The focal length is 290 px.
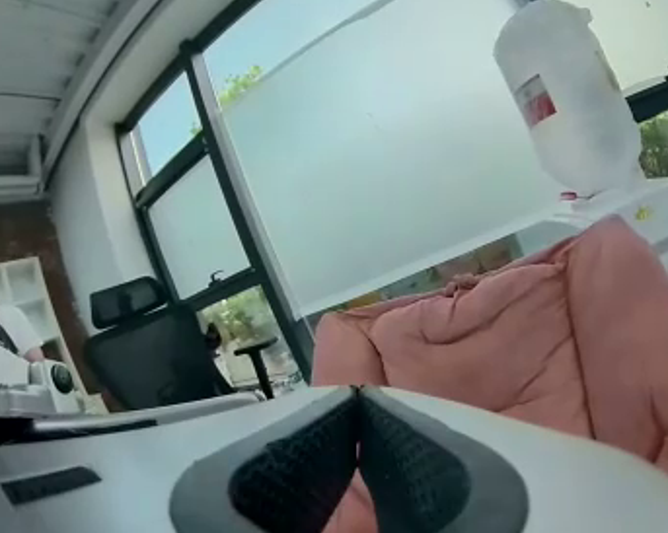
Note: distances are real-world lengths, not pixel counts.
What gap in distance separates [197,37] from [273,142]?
1032mm

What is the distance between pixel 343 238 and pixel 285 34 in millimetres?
1209

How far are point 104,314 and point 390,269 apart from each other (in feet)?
4.346

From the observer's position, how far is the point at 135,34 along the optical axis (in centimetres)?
140.9

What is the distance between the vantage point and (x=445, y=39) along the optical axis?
1.065m

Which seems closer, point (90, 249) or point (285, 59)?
point (285, 59)

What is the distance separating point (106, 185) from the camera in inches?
74.78

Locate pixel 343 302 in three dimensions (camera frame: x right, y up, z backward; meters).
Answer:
(0.050, -0.190, -1.557)

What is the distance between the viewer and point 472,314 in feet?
1.613

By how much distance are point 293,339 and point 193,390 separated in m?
0.583

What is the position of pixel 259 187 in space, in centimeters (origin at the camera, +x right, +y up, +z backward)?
(-42.3, 44.1, -163.3)

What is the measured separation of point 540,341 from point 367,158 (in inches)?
44.71

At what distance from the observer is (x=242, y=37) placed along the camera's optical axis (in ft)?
4.975

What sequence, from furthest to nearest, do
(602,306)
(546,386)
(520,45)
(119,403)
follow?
(119,403), (520,45), (546,386), (602,306)

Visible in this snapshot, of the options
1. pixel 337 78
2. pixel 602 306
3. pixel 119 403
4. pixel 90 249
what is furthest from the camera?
pixel 90 249

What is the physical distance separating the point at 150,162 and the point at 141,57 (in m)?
0.792

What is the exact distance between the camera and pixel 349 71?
1.281 m

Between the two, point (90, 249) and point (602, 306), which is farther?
point (90, 249)

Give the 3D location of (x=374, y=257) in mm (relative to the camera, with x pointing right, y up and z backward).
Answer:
(198, 41, -1429)

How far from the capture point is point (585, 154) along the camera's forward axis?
0.529 metres

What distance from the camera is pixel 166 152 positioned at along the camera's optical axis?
198.4cm

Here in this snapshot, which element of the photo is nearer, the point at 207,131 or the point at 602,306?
the point at 602,306

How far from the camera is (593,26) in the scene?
752mm
